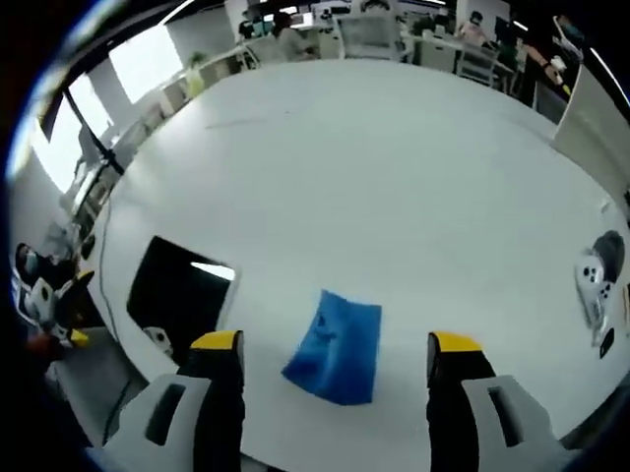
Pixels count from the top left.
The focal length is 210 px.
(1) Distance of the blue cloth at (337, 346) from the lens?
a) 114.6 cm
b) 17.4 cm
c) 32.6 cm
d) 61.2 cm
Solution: b) 17.4 cm
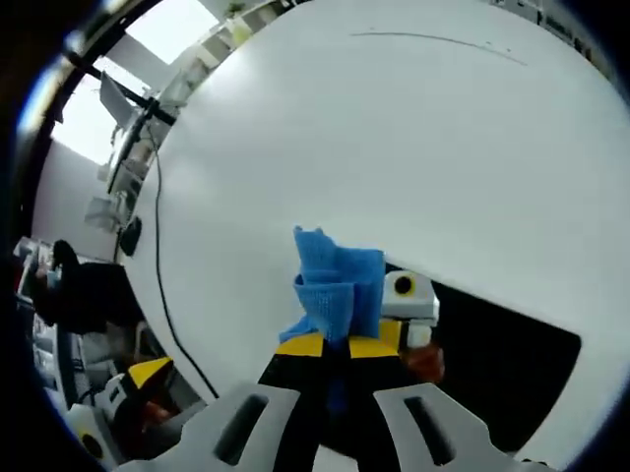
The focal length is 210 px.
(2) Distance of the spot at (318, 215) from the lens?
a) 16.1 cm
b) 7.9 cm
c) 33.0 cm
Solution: a) 16.1 cm
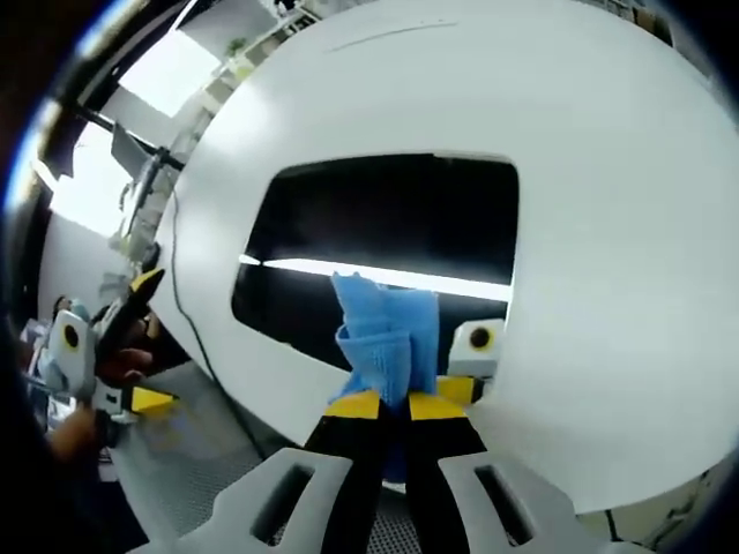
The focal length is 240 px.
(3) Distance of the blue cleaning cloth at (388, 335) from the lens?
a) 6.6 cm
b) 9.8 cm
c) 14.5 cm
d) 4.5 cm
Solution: b) 9.8 cm
